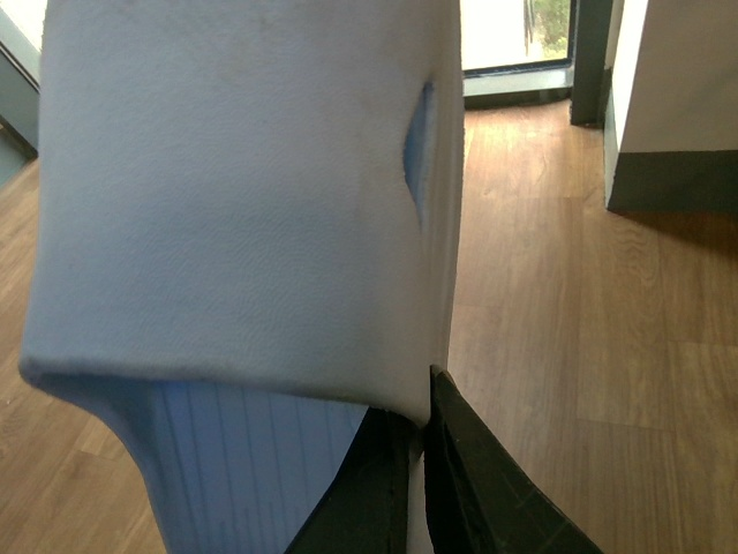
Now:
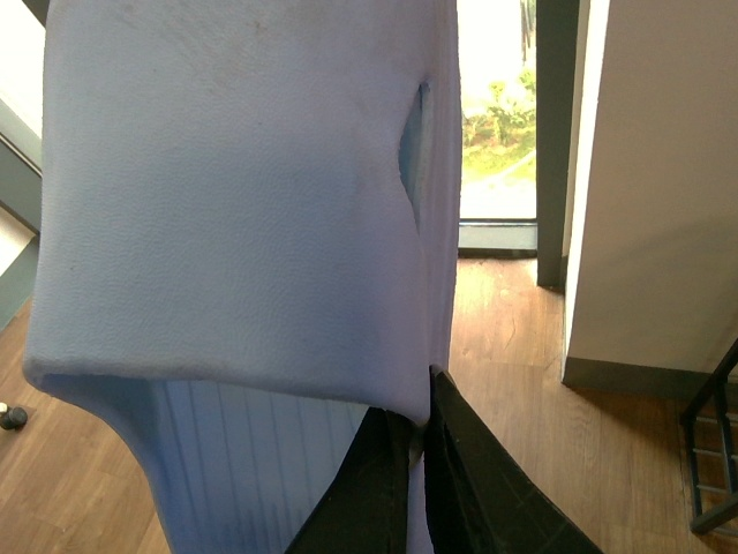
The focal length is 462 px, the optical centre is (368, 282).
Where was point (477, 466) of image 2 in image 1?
on the gripper
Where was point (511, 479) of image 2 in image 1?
on the gripper
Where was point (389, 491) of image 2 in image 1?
on the gripper
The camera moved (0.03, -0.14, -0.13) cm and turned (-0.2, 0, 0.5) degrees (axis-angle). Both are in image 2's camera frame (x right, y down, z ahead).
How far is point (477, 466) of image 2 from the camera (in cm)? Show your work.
Match in image 1: it moves with the camera, so can't triangulate
Estimated depth ≈ 6.8 cm
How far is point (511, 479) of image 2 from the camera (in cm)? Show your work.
Match in image 1: it moves with the camera, so can't triangulate
Estimated depth ≈ 6.6 cm
